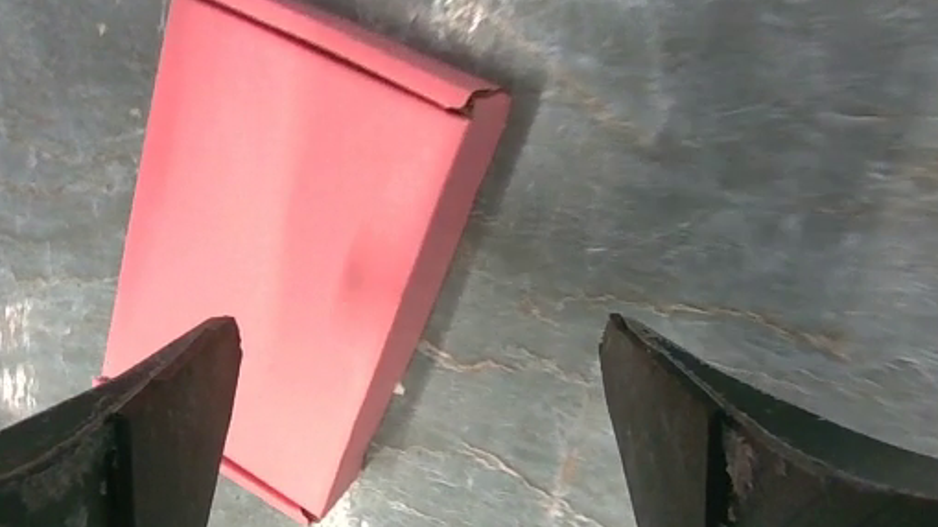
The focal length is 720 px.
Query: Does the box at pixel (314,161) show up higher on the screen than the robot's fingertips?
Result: yes
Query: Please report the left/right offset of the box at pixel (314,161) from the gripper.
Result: left 0.024 meters
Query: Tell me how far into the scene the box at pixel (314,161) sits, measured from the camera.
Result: 0.168 meters
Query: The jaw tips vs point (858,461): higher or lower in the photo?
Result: higher
